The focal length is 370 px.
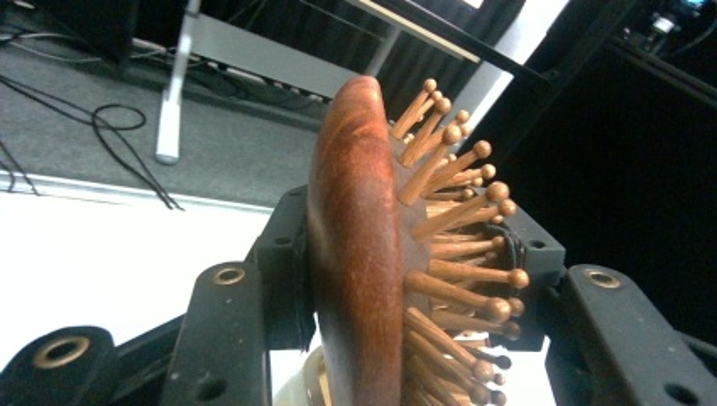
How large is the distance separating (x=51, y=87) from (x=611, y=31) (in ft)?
6.081

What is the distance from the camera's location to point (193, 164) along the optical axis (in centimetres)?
131.9

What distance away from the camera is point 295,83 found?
62.28 inches

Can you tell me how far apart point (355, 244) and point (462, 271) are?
3.1 centimetres

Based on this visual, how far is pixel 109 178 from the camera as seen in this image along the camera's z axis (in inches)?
43.89

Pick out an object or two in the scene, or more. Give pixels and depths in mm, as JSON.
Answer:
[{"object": "hairbrush", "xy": [355, 252], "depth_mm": 66}]

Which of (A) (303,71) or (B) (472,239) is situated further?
(A) (303,71)

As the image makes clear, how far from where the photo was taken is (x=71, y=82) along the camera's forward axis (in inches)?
52.27

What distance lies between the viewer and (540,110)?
125.7cm

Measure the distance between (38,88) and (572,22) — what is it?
70.38 inches

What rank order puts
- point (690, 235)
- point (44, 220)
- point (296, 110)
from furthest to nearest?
point (296, 110) > point (690, 235) > point (44, 220)

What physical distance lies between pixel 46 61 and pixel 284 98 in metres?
0.991

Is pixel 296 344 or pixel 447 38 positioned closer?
pixel 296 344

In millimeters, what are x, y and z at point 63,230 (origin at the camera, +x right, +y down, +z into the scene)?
(-215, 20, 266)

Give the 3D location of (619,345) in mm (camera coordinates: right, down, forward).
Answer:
(40, 22, 56)

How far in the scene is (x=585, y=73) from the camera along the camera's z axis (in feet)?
3.957

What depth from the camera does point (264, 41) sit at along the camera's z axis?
1.429m

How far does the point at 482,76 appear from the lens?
2.321 metres
